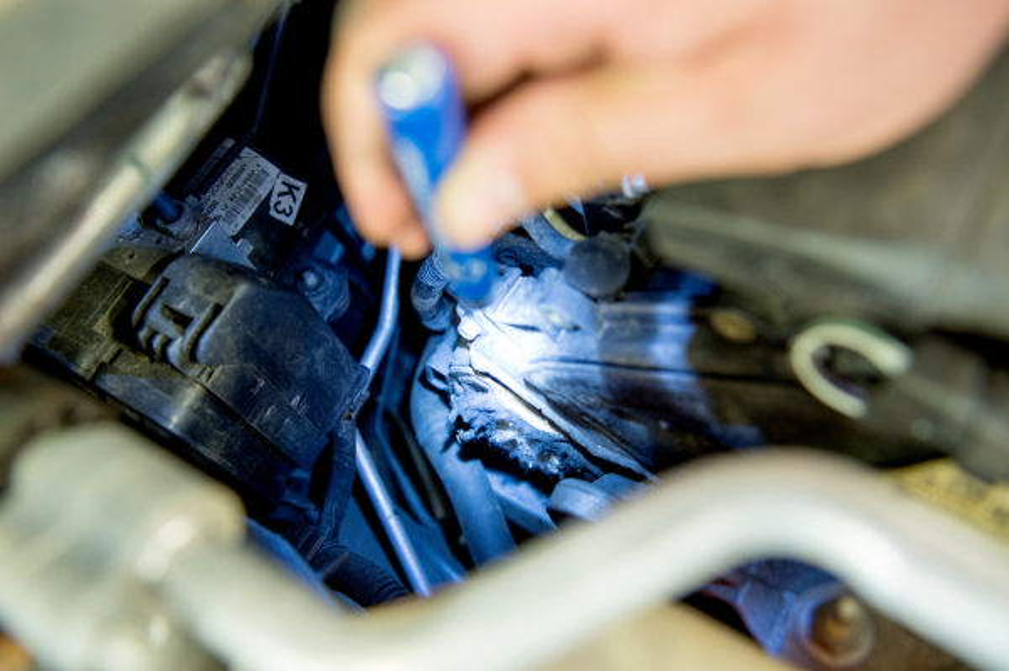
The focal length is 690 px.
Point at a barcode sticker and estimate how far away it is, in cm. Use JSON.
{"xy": [239, 190], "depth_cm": 42.0}
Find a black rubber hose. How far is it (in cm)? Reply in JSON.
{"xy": [459, 473], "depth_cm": 41.1}
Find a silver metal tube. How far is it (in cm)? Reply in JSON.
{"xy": [390, 520], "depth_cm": 41.1}
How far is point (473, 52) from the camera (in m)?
0.197
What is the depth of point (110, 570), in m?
0.177
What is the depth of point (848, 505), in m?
0.170
